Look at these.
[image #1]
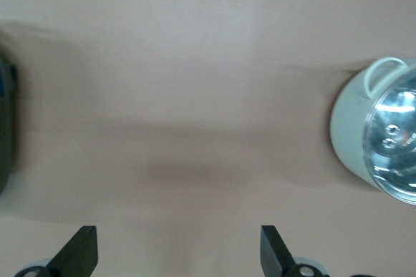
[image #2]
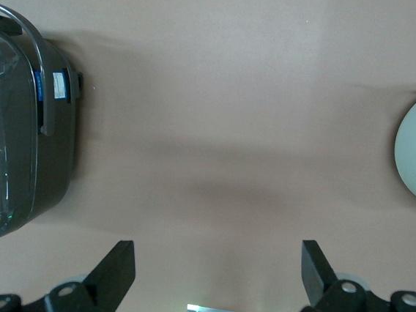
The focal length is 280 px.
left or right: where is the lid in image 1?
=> right
